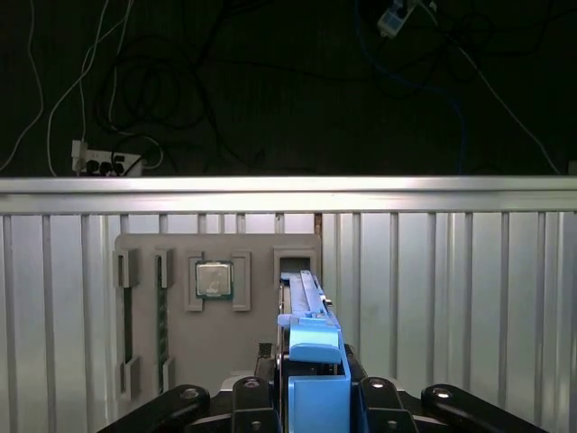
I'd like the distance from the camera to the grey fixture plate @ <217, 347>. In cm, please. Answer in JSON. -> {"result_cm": 36.2}
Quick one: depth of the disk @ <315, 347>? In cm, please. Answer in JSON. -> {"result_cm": 12.7}
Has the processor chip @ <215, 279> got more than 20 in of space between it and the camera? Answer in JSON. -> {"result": false}
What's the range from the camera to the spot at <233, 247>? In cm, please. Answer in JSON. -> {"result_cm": 35.7}
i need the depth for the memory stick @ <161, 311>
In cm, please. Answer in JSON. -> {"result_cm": 34.7}
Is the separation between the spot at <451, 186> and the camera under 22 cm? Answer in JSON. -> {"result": false}
